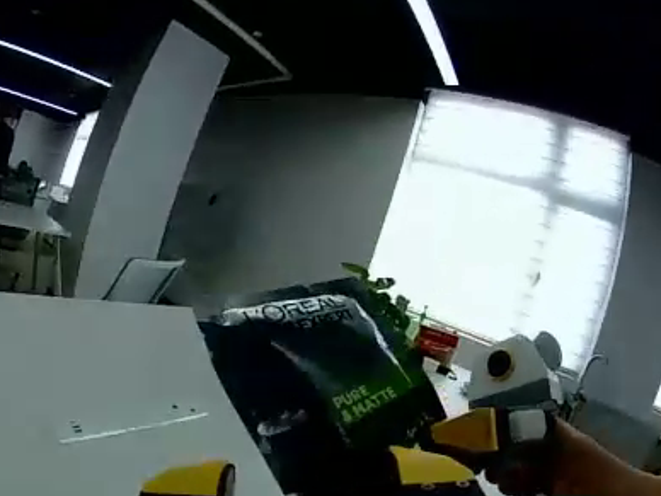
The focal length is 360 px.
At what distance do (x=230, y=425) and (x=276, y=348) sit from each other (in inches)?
20.04

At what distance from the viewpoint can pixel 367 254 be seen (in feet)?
8.787

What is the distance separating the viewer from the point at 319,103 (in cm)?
314.1

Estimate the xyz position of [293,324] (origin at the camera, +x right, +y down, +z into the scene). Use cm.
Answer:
(-1.7, 3.5, 16.3)

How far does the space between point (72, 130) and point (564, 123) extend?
648.7 cm

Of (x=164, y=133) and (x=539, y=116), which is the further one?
(x=164, y=133)

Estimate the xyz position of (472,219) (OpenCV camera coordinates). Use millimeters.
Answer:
(1022, -225, 2446)

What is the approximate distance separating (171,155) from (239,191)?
768 millimetres

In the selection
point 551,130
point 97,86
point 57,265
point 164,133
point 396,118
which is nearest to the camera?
point 57,265

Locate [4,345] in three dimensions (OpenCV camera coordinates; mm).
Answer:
(-603, 160, 441)

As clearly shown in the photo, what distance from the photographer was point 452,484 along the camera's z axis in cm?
7.5

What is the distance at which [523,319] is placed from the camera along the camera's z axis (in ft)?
7.103

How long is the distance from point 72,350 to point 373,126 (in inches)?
108.10

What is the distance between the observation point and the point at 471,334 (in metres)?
2.292

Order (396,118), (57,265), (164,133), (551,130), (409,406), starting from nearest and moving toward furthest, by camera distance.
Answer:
(409,406)
(57,265)
(551,130)
(164,133)
(396,118)

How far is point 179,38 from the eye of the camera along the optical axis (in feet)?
7.852

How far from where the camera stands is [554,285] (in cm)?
210.7

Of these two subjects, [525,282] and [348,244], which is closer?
[525,282]

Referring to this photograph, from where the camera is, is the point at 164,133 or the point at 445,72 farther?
the point at 164,133

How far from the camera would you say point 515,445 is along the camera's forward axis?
6.82 inches

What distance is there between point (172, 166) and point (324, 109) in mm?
1412

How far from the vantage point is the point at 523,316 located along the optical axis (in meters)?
2.172

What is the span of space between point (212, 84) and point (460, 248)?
8.038ft
